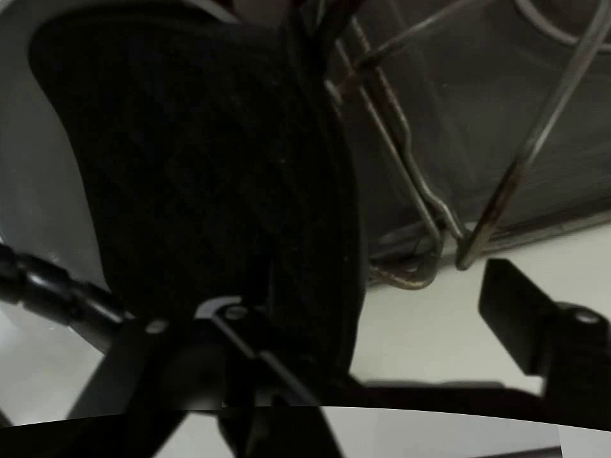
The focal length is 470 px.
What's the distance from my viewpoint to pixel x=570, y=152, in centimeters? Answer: approx. 21.4 cm
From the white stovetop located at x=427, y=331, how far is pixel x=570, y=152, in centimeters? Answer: approx. 12.2 cm
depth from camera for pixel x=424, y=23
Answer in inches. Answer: approx. 7.9 in
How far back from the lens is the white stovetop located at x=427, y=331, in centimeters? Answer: approx. 27.5 cm
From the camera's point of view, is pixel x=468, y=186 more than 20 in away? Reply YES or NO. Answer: NO
